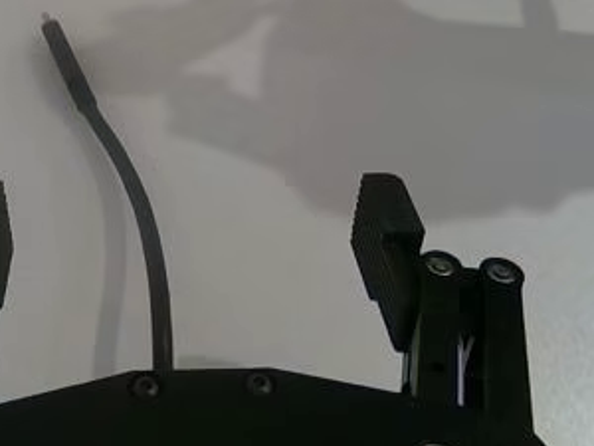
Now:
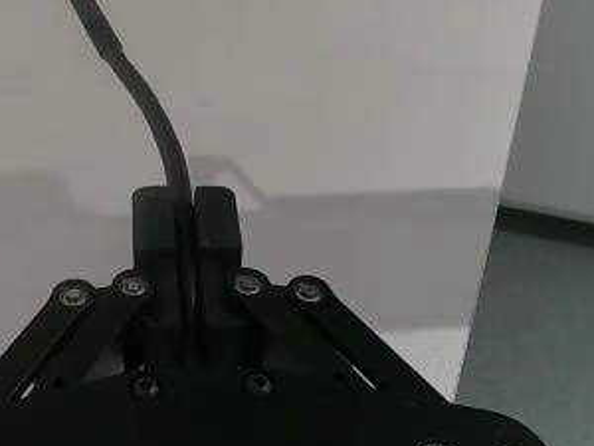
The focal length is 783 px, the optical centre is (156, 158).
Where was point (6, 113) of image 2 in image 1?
out of view
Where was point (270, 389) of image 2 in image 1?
on the gripper
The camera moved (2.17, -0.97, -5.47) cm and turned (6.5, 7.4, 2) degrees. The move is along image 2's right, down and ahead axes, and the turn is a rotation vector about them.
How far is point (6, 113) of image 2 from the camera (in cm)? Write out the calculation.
Match in image 1: out of view, so can't triangulate
Estimated depth ~ 37.7 cm
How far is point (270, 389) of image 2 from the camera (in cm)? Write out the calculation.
Match in image 1: it moves with the camera, so can't triangulate
Estimated depth ~ 12.0 cm
